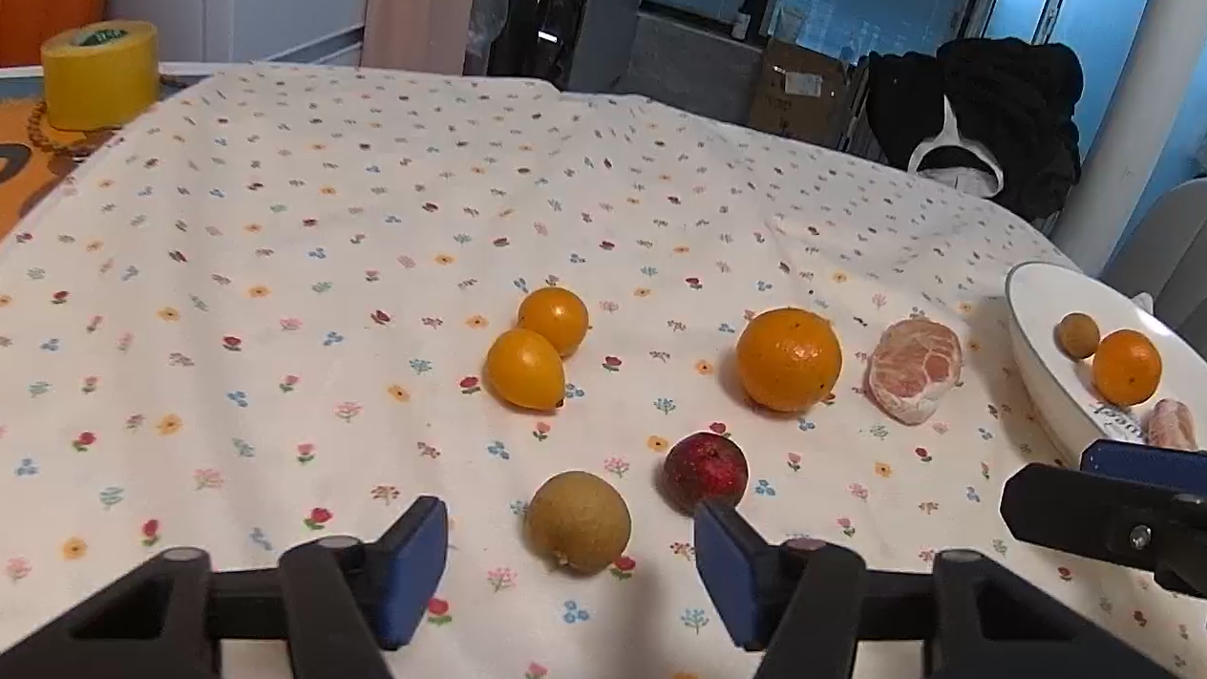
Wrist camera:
**If the small red fruit at (x=704, y=472) is ranked as more distant from the camera than the yellow tape roll, is that ranking wrong or correct?**
wrong

**If a lidar swept both from the same distance, which of the brown round fruit at (x=578, y=522) or the yellow tape roll would it hit with fewer beams?**
the brown round fruit

**In a top-bottom mirrored copy of this photo, which side shows the yellow tape roll, left or right?**
left

**If a lid made to fit the brown round fruit at (x=578, y=522) were put over the yellow tape roll, would it be too small?**
yes

**Bucketing x into two bins where bin 0 is the right half, which does the yellow tape roll fall in, column 0 or column 1?**
column 1

